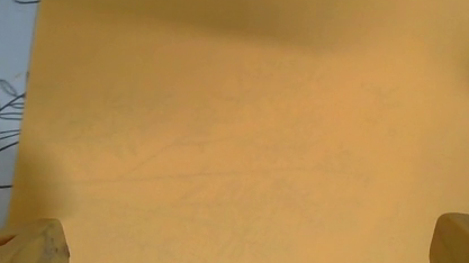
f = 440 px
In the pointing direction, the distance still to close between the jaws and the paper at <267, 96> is 3.9 centimetres.
